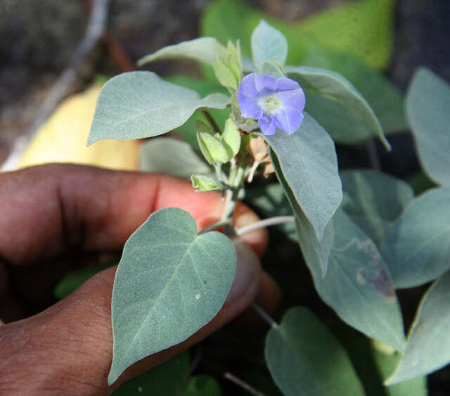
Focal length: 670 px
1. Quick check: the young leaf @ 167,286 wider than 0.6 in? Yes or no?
Yes.
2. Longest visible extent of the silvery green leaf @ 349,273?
About 3.2 in.
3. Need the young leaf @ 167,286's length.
Looks like 2.0 in.
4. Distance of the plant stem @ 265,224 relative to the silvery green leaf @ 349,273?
It's about 1.4 in.
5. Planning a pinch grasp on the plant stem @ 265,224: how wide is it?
Somewhere near 0.1 in.
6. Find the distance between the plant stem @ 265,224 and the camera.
I'd estimate 9.5 in.
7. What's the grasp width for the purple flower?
My estimate is 0.8 in.
